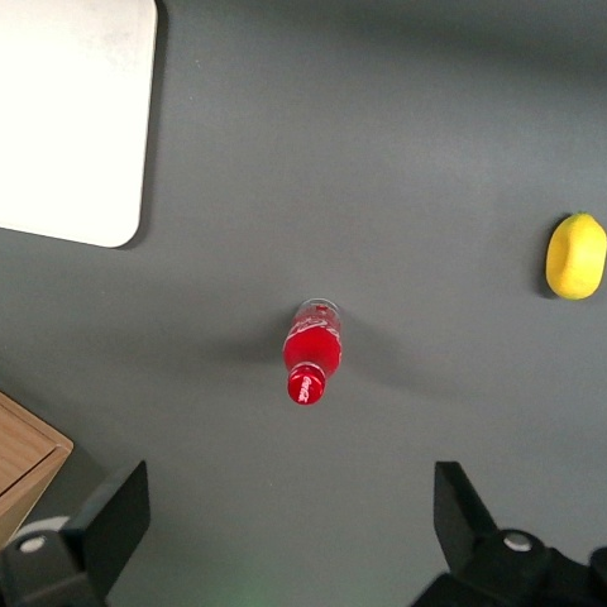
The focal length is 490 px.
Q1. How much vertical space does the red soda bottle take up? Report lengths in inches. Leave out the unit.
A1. 7.4

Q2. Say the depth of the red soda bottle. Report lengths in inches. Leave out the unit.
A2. 16.2

